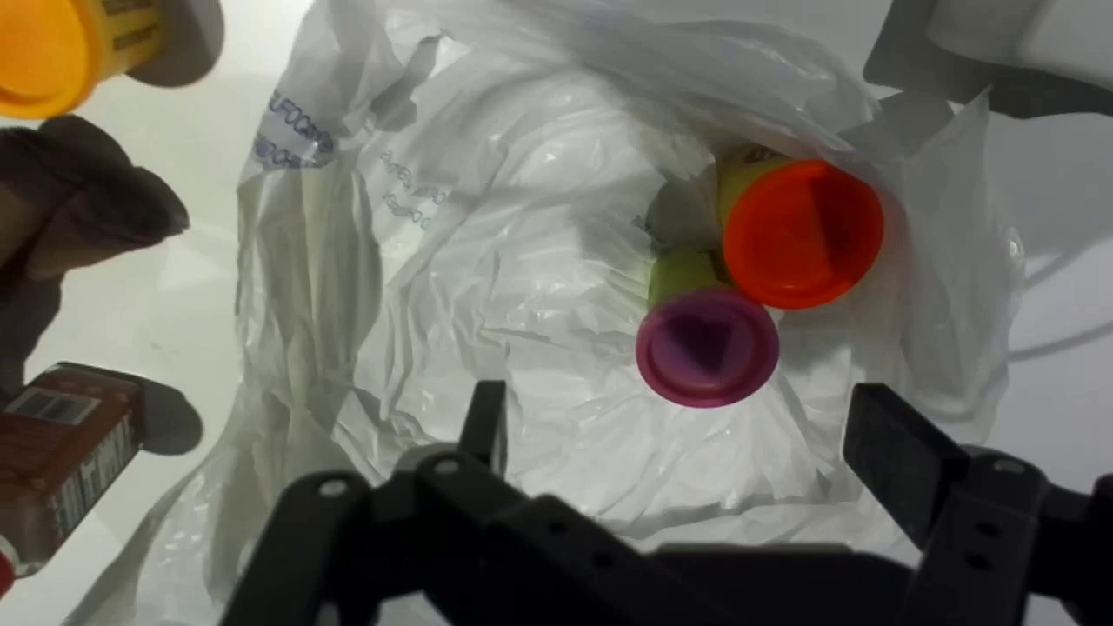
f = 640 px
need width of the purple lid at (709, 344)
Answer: 0.050 m
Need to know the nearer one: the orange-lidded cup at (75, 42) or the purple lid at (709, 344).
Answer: the orange-lidded cup
